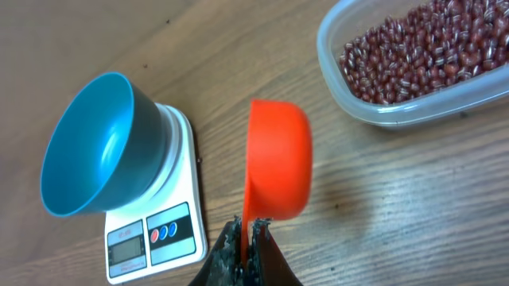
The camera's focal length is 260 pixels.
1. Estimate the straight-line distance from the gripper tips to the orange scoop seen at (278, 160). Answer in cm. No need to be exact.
3cm
